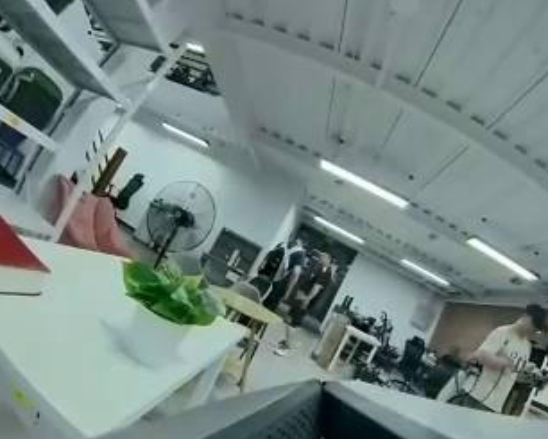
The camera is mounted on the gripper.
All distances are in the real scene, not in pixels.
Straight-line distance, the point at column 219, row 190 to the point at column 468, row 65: 13.6 feet.
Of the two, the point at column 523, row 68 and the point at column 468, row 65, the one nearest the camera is the point at column 523, row 68.
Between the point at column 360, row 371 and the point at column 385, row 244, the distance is 7.6 feet.
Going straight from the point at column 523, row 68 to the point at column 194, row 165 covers 16.1 feet.
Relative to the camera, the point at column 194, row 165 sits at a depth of 16.6 feet.
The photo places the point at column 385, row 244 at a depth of 15.2 feet.
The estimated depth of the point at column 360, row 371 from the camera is 11.0 feet.
